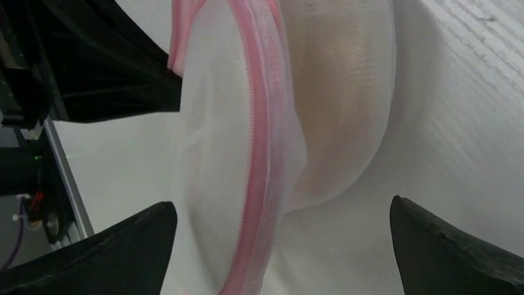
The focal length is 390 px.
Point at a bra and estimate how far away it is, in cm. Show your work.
Pixel: (339, 65)
Opposite edges: (181, 118), (388, 118)
Apparent size = 388 - 181 = 207 px
Real size ~ 9.6 cm
Distance from the camera = focal length * real size / apparent size = 390 * 9.6 / 207 = 18.1 cm
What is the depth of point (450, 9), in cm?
19.6
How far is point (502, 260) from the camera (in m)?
0.09
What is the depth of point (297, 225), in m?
0.26
